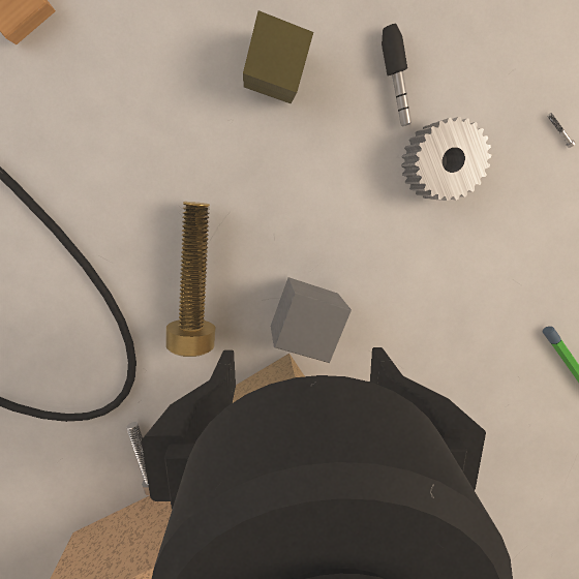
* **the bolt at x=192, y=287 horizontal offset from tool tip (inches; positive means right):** -2.5
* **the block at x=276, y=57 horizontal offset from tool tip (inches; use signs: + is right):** -0.5
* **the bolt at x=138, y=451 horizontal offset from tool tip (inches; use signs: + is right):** -4.4
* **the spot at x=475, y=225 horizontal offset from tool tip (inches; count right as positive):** 4.8
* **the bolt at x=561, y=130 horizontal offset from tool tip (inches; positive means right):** 6.7
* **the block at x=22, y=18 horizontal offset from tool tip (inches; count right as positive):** -5.5
